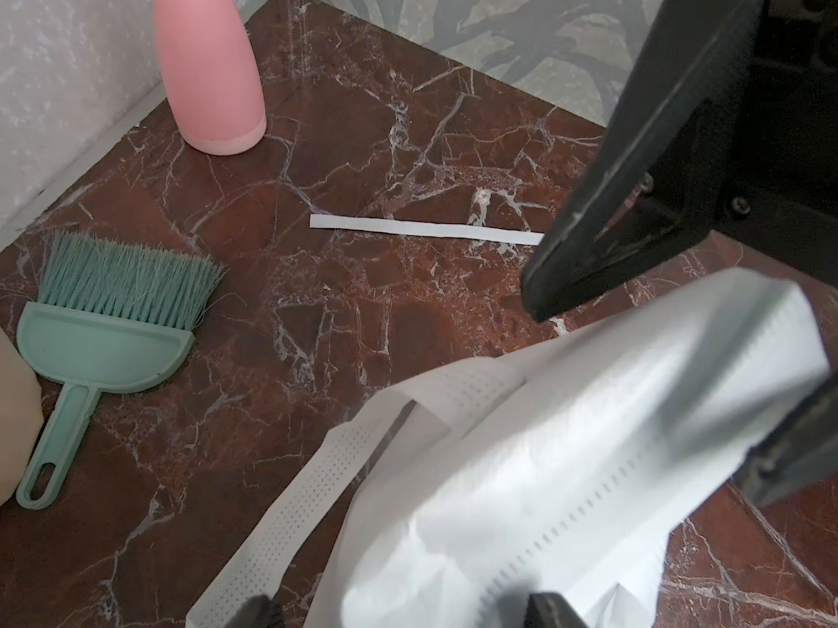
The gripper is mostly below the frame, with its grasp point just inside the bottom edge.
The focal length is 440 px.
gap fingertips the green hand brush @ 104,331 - 33.4 cm.
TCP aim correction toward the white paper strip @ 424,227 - Right 2.1 cm, up 1.0 cm.
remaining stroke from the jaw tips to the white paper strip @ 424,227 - 37.0 cm.
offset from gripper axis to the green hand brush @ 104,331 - Left 22.5 cm, down 3.8 cm.
